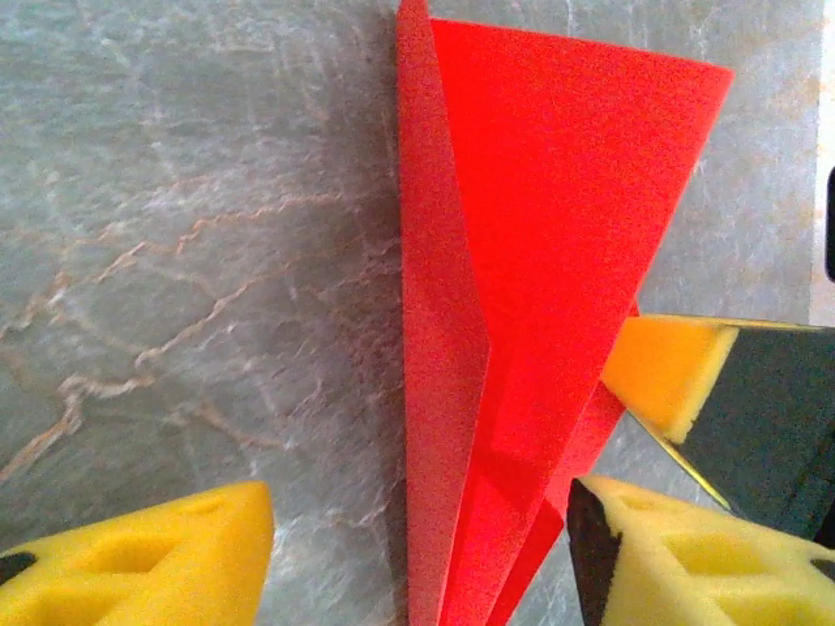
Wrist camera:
what's the in-plane offset to the red paper at (549, 149) from the tool tip's line
(in cm) Answer: 2.8 to the right; 5.6 up
In the direction the gripper is pointing, how far off is the red paper at (549, 149), in cm? Answer: 4.6
